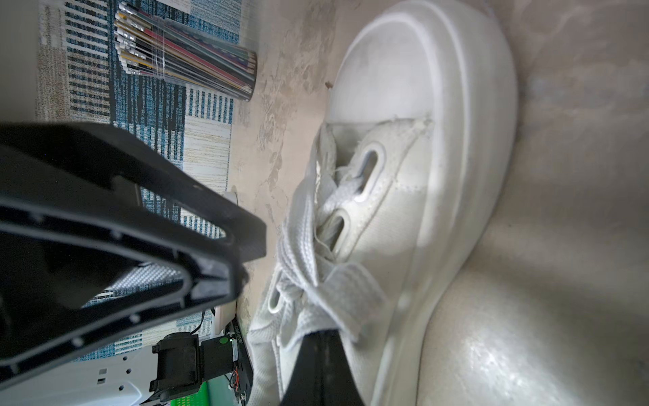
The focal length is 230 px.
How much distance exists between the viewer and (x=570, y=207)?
0.265ft

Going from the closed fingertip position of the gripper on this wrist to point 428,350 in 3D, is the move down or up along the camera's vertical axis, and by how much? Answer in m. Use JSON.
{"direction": "down", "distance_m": 0.026}

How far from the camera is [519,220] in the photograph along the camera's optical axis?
93 mm

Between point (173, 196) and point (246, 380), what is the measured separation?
415mm

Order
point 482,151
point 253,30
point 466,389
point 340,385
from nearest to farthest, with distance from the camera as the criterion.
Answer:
point 340,385, point 482,151, point 466,389, point 253,30

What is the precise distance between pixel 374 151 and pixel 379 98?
1.9cm

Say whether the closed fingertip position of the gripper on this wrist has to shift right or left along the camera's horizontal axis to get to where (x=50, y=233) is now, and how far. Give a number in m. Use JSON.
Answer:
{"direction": "left", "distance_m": 0.065}

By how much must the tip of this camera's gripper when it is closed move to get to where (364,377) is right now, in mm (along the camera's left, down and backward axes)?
(-19, 18, 0)

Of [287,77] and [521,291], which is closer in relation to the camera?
[521,291]

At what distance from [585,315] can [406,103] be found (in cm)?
9.1

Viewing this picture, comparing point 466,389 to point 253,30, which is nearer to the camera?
point 466,389

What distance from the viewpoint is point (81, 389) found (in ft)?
0.966

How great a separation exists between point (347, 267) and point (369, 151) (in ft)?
0.143

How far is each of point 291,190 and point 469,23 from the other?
8.60 inches

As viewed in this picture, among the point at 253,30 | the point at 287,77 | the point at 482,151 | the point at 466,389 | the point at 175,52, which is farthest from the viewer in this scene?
the point at 253,30

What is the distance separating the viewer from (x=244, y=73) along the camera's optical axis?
0.395m

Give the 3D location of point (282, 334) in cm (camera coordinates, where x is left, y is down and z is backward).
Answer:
(1.8, 5.8, -10.5)

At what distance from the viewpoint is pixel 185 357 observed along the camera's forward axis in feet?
1.282

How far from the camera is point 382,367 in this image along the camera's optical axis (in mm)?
99

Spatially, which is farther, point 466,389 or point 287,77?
point 287,77

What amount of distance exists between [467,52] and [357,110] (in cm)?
4.1

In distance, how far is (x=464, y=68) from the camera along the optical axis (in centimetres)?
7.6

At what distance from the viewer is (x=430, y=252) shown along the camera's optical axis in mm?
86

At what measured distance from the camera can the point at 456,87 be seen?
7.6 cm

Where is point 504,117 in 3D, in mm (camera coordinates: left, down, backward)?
(-68, -29, -85)

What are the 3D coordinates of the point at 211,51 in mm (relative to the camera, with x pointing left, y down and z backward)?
(176, -223, -366)

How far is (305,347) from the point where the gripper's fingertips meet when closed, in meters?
0.021
